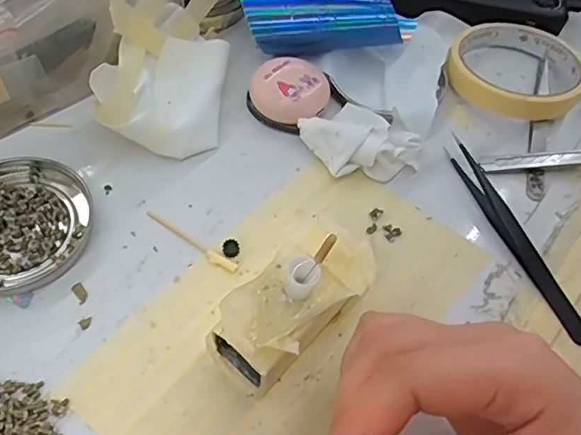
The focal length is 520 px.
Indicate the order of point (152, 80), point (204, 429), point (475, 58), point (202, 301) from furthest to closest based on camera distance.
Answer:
point (475, 58), point (152, 80), point (202, 301), point (204, 429)

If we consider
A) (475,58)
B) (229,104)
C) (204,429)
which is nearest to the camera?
(204,429)

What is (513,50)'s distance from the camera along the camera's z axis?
389 millimetres

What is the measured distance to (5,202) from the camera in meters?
0.27

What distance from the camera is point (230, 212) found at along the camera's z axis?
28.7 centimetres

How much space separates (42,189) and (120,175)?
4.2 cm

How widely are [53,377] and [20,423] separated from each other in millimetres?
22

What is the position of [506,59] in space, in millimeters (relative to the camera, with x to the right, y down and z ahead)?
(156, -115, 387)

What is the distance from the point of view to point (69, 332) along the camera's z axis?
0.793 ft

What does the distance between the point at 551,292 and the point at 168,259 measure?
199mm

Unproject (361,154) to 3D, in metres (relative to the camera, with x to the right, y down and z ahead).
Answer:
(0.040, -0.036, 0.300)

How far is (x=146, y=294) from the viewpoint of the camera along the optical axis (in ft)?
0.84

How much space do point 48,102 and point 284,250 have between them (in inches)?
7.13

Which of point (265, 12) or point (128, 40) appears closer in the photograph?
point (128, 40)

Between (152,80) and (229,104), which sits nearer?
(152,80)

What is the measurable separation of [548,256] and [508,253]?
22mm

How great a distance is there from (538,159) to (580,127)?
0.05 meters

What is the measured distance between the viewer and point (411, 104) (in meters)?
0.34

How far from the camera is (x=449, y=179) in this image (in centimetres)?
31.8

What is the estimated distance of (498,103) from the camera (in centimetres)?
33.9

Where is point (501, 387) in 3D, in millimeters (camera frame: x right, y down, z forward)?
(63, 51, 160)

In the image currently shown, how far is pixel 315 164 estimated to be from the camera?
0.31 metres

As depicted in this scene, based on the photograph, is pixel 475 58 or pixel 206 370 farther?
pixel 475 58
